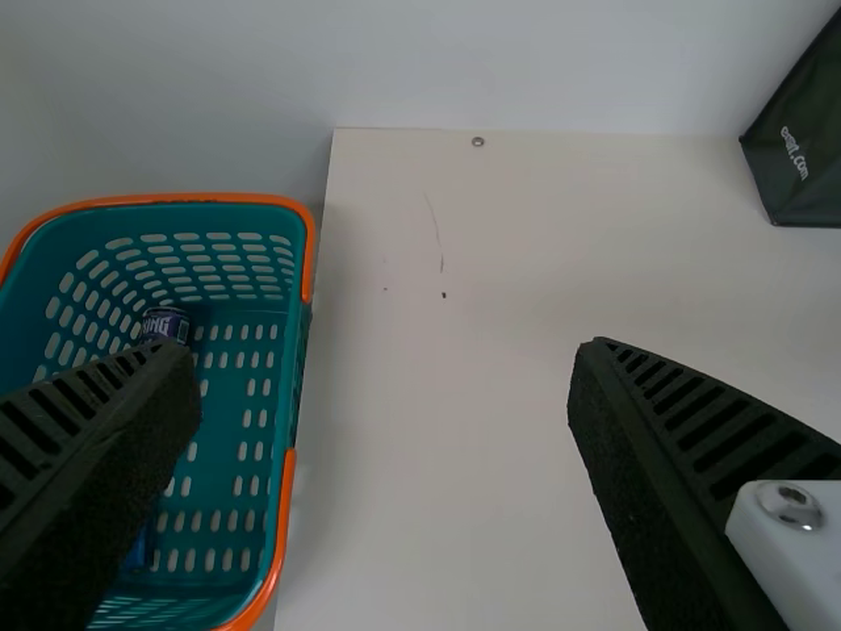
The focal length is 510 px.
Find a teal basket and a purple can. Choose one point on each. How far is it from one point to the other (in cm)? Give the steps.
Teal basket: pixel (224, 257), depth: about 57.3 cm
Purple can: pixel (162, 321), depth: about 58.8 cm
Difference in the image plane: about 10.6 cm
Depth difference = 58.8 - 57.3 = 1.5 cm
Distance = sqrt(difference in the image plane^2 + depth difference^2) = sqrt(10.6^2 + 1.5^2) = 10.7 cm
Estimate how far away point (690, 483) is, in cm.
7.3
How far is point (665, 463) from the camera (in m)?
0.08
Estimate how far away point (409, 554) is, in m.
0.40
